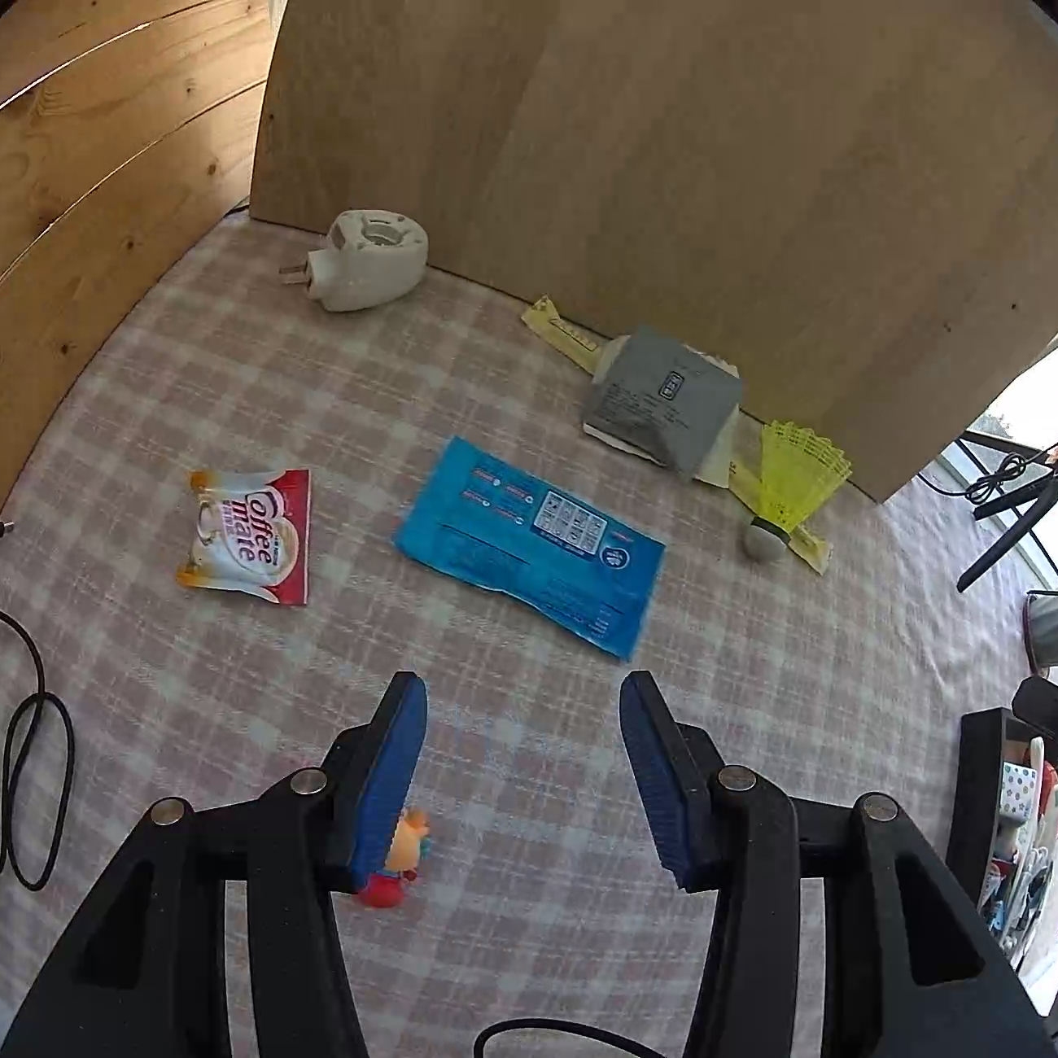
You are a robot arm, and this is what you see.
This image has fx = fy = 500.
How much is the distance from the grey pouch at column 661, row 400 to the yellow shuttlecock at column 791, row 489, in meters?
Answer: Approximately 0.092 m.
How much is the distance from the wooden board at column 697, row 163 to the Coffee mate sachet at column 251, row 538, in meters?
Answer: Approximately 0.295 m.
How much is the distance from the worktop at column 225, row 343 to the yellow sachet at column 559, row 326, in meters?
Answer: Approximately 0.200 m.
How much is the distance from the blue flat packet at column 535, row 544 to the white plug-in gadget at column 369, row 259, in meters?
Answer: Approximately 0.176 m.
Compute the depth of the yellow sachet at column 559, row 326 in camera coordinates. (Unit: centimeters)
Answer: Approximately 28.6 cm.
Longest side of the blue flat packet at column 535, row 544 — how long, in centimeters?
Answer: Approximately 12.5 cm.
